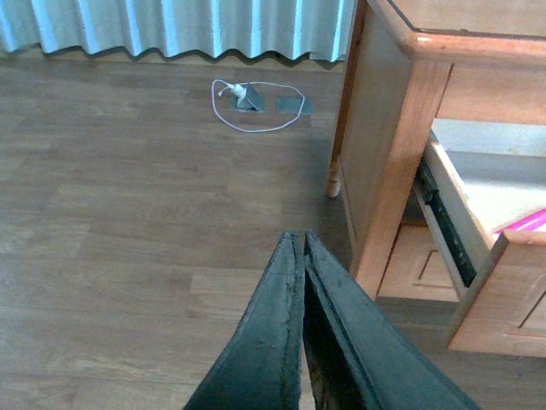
1. How far in front of the tool tip does the drawer at 507,274 sit along the tool axis, ignoring sideways offset?
A) 10.9 in
B) 5.9 in
C) 1.7 in
D) 3.2 in
B
2. In camera terms, does the TCP go up or down to point at the drawer at 507,274?
A) up
B) down
B
3. How far does the drawer at 507,274 sit to either side of the jaws?
A) left 7.2 in
B) right 7.2 in
B
